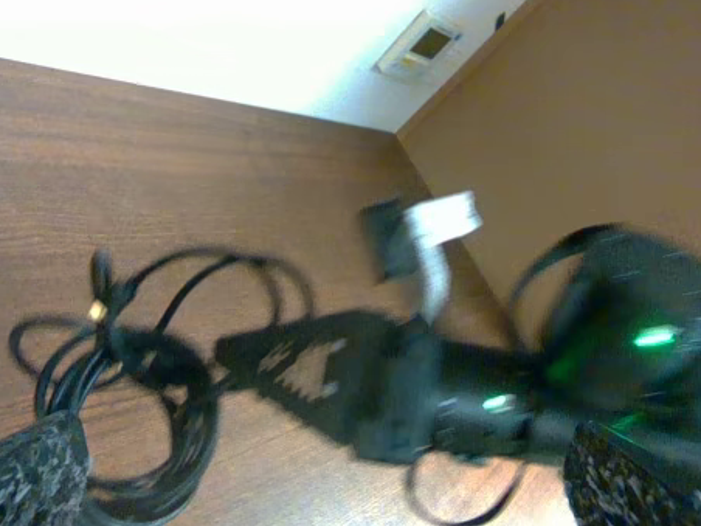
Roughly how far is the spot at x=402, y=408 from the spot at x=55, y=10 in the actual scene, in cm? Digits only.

56

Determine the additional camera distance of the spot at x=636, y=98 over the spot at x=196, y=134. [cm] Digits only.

16

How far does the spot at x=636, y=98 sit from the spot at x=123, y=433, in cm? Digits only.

90

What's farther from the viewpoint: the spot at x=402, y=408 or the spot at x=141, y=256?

spot at x=141, y=256

